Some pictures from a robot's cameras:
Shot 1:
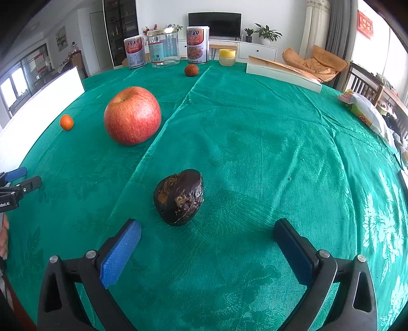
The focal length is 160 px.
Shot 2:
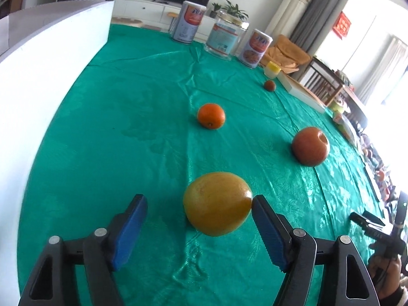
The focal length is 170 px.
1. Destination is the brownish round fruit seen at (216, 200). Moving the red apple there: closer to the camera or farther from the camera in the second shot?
closer
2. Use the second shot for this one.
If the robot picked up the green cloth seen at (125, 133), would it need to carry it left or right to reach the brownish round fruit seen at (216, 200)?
right
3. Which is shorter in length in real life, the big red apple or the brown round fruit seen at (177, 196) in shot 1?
brown round fruit
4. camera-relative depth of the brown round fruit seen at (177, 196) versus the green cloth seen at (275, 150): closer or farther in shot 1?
closer
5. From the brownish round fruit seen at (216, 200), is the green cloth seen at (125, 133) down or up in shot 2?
up
